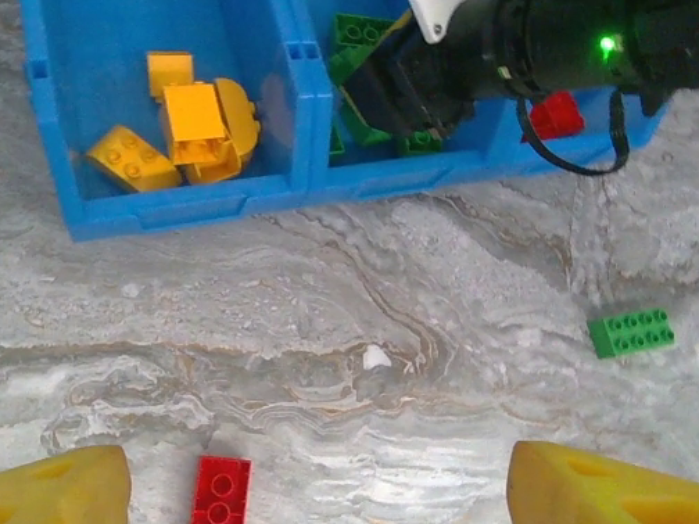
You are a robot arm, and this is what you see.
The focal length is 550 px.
(1) If you trim the photo inward from its right edge, which gets cut off first, the yellow lego at column 125, row 157 or the green lego at column 633, row 332?
Solution: the green lego
(2) To get the yellow lego at column 125, row 157 more centred, should the arm rotate the camera a bit right?
Solution: no
(3) Would you disagree or agree with calling it a mistake to say the green lego at column 633, row 332 is right of the gripper from the camera's view?
Solution: disagree
(4) In a Cartesian frame with y pointing up over the image, would subtracting the y of the yellow lego at column 125, row 157 from the y of the green lego at column 633, row 332 give a positive or negative number?
Solution: negative
